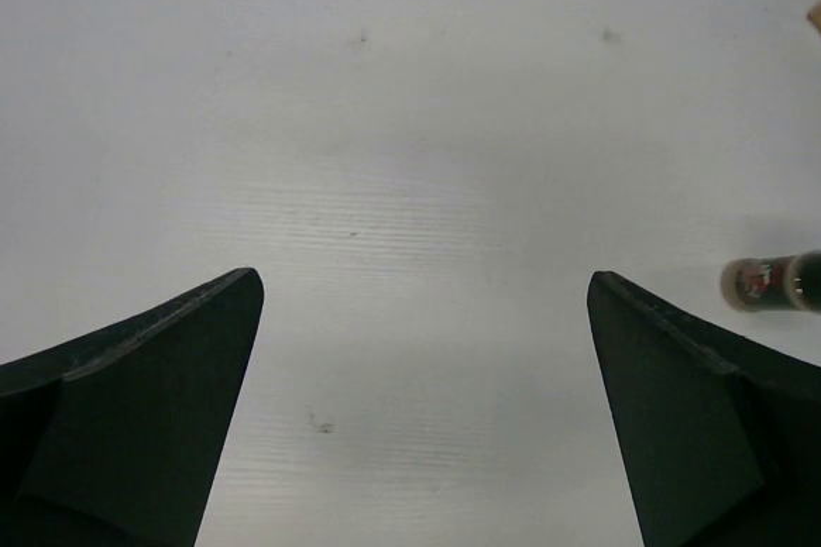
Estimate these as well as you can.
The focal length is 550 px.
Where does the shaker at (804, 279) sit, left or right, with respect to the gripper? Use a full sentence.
Compared with the jaws, the shaker at (804, 279) is off to the right.
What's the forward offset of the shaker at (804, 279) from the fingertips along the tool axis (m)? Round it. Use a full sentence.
Along where the gripper points, the separation between its tips and the shaker at (804, 279) is 0.10 metres.
